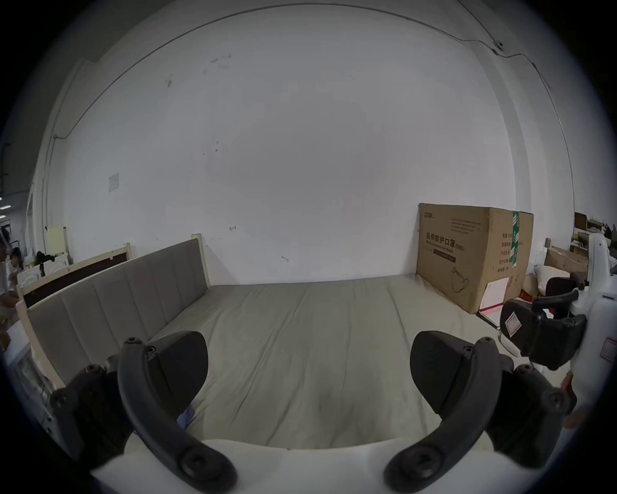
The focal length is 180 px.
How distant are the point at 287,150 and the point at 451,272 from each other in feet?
3.851

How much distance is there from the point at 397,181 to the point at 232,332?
123.2cm

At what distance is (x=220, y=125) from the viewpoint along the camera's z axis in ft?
3.152

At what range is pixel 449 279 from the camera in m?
0.802

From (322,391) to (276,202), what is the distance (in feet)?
3.240

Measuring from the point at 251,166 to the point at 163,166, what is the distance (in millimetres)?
765

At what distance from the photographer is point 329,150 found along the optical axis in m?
1.003

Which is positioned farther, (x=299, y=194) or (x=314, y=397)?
(x=299, y=194)

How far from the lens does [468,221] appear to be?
2.116ft

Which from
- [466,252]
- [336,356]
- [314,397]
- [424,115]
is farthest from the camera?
[424,115]

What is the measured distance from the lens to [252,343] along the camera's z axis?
1.996 feet

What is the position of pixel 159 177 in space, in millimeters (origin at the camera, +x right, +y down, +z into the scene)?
(-1159, -549, 1036)

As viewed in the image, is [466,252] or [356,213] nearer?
[466,252]

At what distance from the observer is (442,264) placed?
2.835 ft

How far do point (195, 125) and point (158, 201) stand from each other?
63.7 cm

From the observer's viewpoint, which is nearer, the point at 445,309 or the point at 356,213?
the point at 445,309

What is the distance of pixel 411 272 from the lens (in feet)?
3.854

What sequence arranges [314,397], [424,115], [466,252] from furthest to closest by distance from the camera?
1. [424,115]
2. [466,252]
3. [314,397]

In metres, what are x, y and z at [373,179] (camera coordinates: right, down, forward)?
(0.399, -0.423, 1.039)

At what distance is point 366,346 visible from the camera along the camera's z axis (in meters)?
0.559

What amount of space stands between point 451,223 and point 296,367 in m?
0.986

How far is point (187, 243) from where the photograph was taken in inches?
38.04

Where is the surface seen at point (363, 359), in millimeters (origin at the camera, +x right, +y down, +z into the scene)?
(174, 358, 500)
